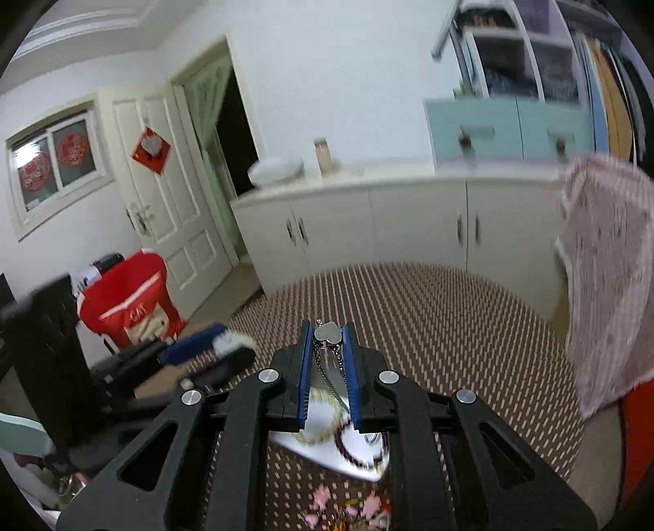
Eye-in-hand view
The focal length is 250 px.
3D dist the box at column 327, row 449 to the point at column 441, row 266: 0.367 m.
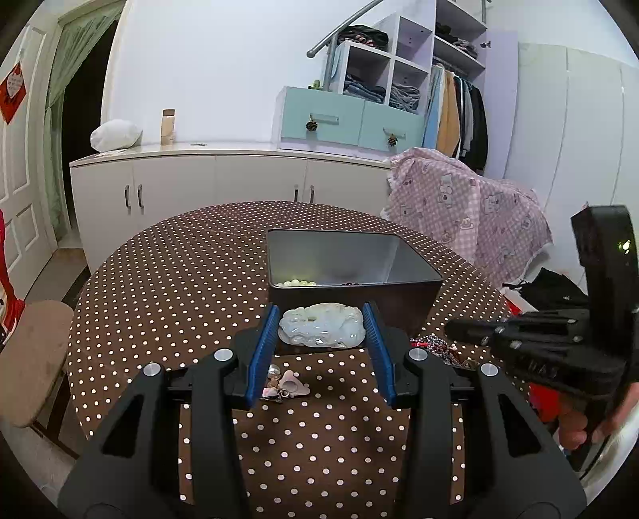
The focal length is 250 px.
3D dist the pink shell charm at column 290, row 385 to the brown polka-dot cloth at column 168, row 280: 0.178 m.
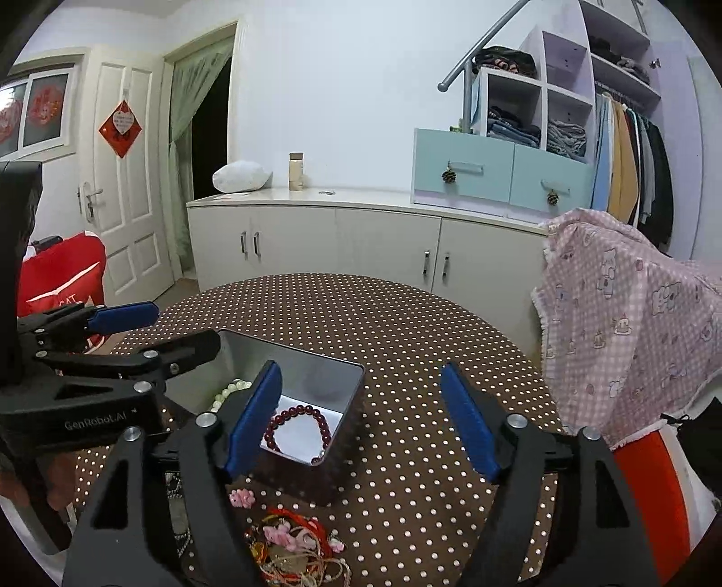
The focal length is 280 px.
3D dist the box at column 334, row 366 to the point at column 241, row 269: 1.099 m.
